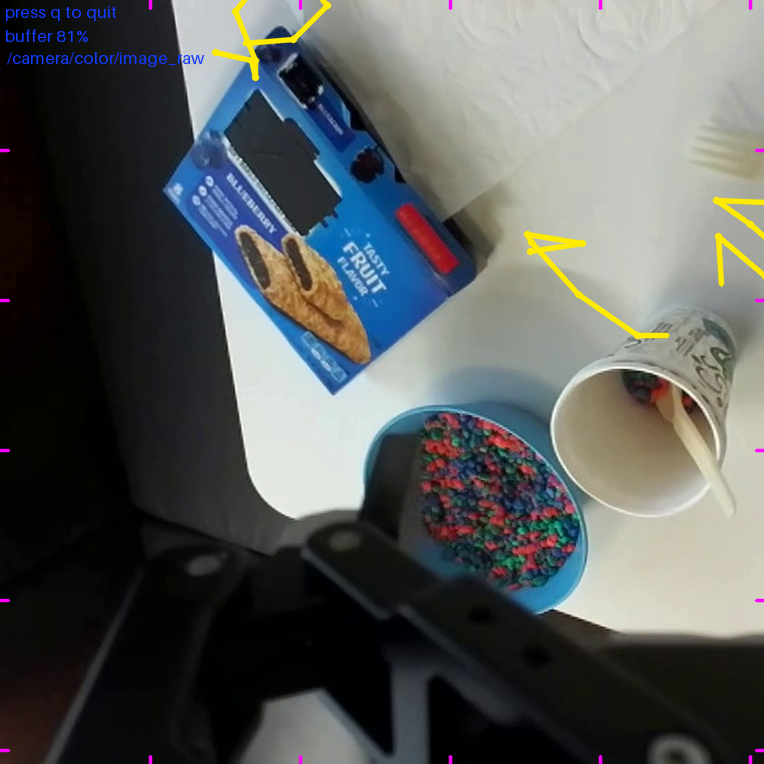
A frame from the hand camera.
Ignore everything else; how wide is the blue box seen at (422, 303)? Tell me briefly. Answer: The blue box seen at (422, 303) measures 20 cm across.
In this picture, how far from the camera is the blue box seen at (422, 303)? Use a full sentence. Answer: The depth of the blue box seen at (422, 303) is 52 cm.
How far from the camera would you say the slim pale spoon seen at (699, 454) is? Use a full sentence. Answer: The slim pale spoon seen at (699, 454) sits 39 cm from the camera.
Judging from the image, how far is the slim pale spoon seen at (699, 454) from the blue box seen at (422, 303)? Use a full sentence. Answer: The distance of the slim pale spoon seen at (699, 454) from the blue box seen at (422, 303) is about 22 cm.
